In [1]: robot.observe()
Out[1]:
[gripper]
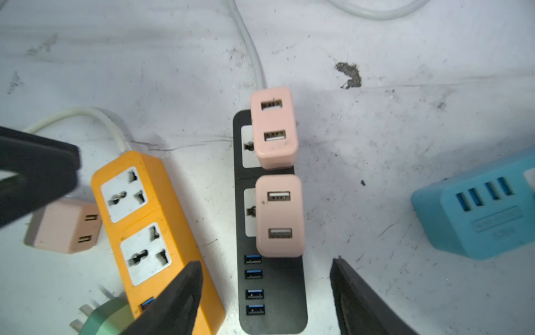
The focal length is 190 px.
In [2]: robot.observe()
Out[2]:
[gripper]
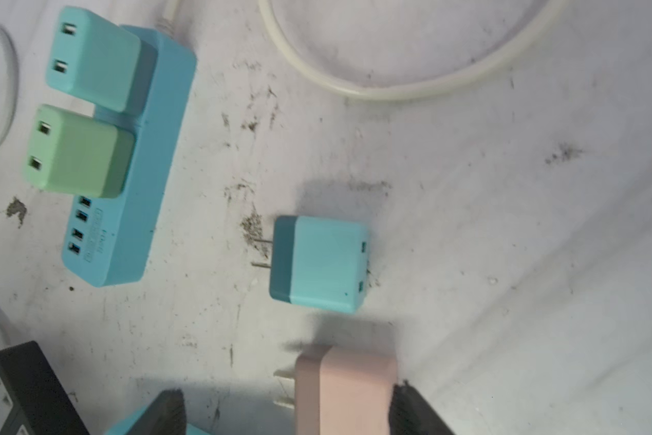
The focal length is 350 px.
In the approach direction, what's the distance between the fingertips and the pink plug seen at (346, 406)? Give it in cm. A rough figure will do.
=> 4
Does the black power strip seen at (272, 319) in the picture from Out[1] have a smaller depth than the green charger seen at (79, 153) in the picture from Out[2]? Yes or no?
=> Yes
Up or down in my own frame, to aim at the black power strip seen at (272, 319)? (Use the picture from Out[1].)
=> down
